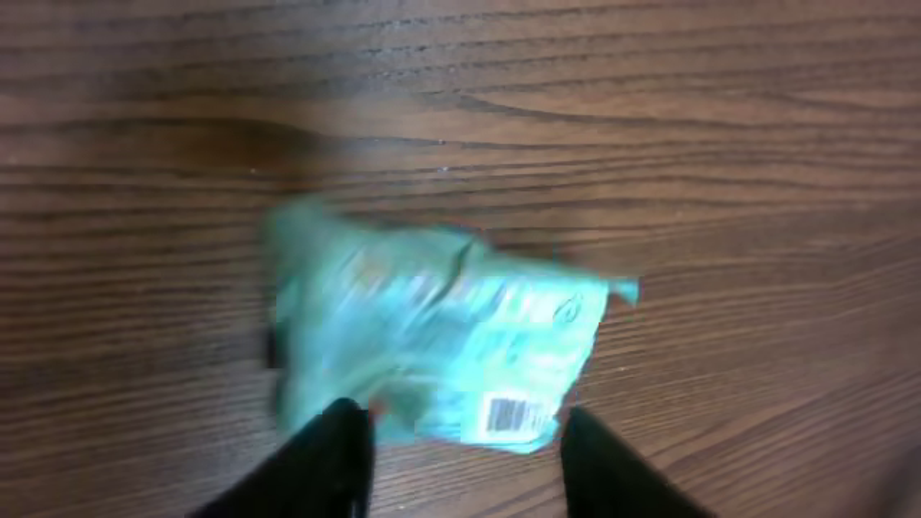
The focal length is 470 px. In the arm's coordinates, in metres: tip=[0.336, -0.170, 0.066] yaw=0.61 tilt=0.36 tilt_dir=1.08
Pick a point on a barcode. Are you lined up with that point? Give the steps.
Barcode: pixel (511, 415)
Going straight down, the gripper lands at: (397, 311)
Error right in the picture: about 0.038 m
Error up in the picture: about -0.041 m
Picture right, in the arm's axes = (cos(yaw), sin(yaw)) = (cos(0.61), sin(0.61)) = (0.820, 0.573)
Picture up, in the arm's axes = (-sin(yaw), cos(yaw)) = (-0.573, 0.820)
Move = error right * picture right + error up * picture up = 0.038 * (0.820, 0.573) + (-0.041) * (-0.573, 0.820) = (0.055, -0.012) m
Goal = tip + move = (0.336, -0.170) + (0.055, -0.012) = (0.391, -0.182) m
Length of the move = sqrt(0.055^2 + (-0.012)^2) = 0.056 m
Lined up (within 0.02 m)? 0.056 >= 0.02, so no
